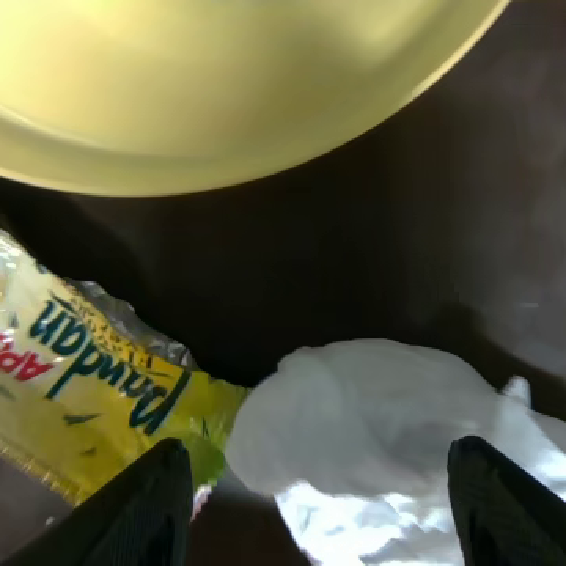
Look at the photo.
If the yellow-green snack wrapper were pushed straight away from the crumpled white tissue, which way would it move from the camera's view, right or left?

left

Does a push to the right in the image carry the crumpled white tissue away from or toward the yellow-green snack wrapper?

away from

